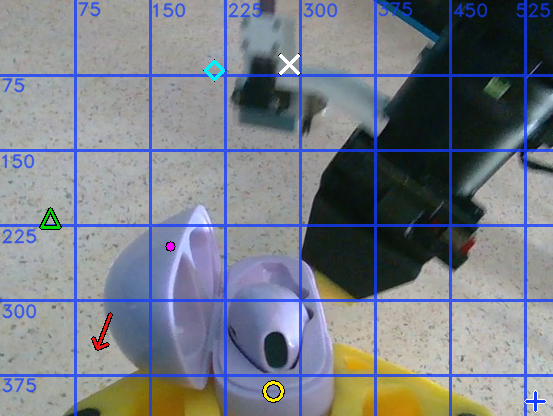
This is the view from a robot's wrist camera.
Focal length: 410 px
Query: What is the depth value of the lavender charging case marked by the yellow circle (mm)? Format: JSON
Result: {"value_mm": 58}
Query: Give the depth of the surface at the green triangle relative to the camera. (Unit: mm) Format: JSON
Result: {"value_mm": 267}
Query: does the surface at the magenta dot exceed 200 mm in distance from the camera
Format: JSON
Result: {"value": false}
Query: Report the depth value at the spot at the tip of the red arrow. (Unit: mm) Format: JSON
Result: {"value_mm": 222}
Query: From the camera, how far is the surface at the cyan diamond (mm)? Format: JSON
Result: {"value_mm": 444}
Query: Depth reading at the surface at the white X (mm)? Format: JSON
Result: {"value_mm": 179}
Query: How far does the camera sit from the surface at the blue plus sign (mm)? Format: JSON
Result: {"value_mm": 279}
